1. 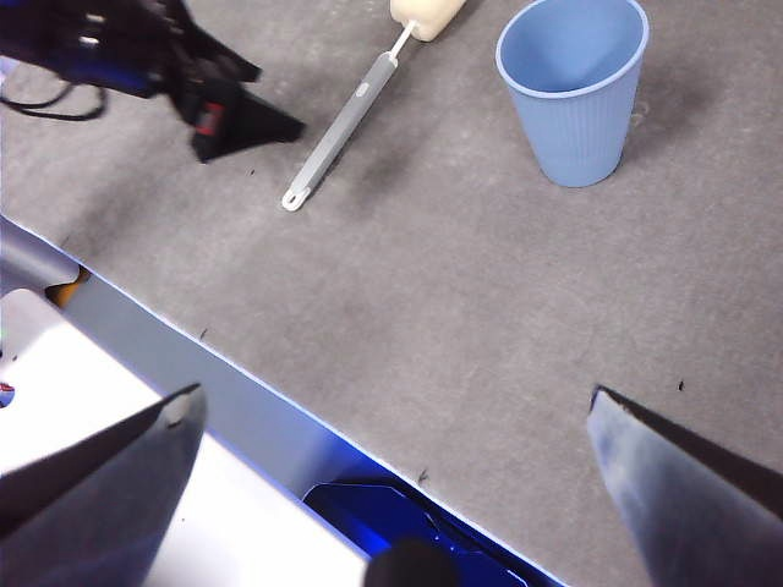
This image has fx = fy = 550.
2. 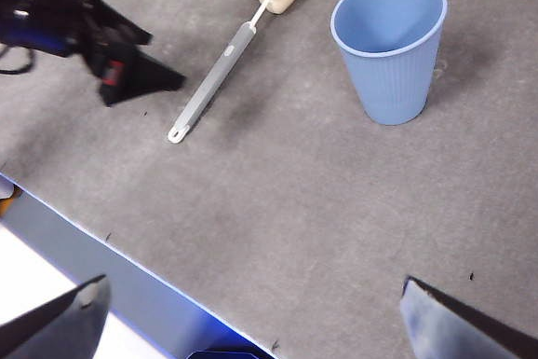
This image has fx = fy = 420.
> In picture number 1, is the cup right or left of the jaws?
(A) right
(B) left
A
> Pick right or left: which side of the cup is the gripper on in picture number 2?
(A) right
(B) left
B
